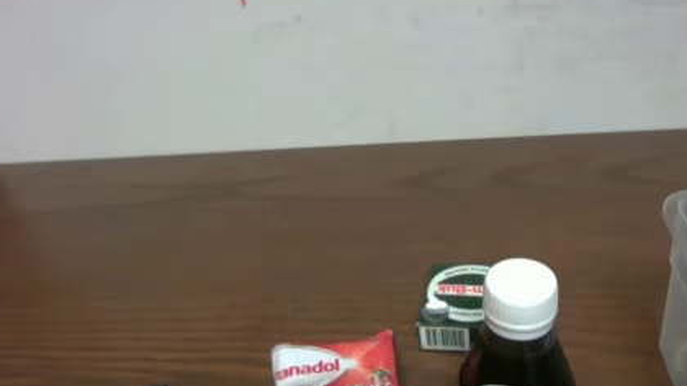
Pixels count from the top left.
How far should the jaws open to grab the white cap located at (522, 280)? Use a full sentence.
To fit around the white cap located at (522, 280), the fingers should spread 2.9 cm.
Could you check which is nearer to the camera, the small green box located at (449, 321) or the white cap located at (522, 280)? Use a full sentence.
Measured from the camera, the closer of the small green box located at (449, 321) and the white cap located at (522, 280) is the white cap.
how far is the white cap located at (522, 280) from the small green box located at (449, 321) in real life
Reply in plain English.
Straight-line distance, the small green box located at (449, 321) to the white cap located at (522, 280): 12.0 cm.
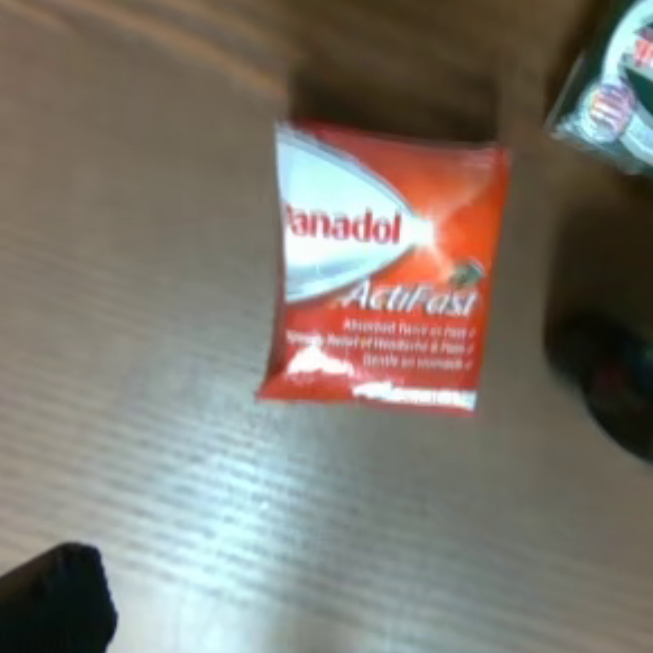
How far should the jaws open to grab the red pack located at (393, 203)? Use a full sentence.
To fit around the red pack located at (393, 203), the fingers should spread 6.2 cm.
